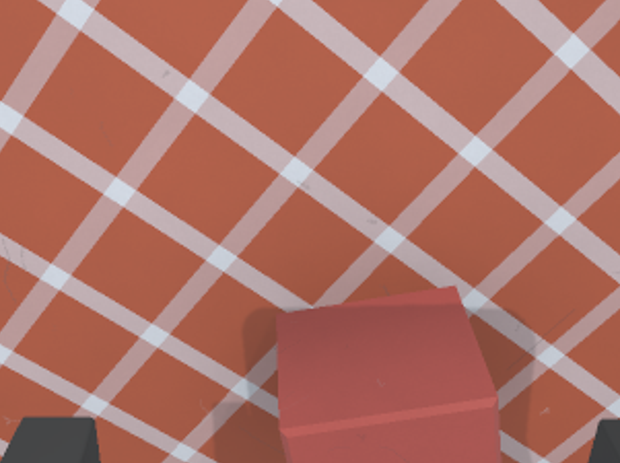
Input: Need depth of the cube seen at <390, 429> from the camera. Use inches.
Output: 6.8 inches
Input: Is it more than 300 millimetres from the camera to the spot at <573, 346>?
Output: nope
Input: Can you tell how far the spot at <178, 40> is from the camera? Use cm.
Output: 17.8 centimetres
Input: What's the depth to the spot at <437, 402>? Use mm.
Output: 172 millimetres
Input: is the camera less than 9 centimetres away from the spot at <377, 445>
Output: nope
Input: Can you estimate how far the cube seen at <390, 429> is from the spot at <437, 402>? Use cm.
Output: 1.2 centimetres
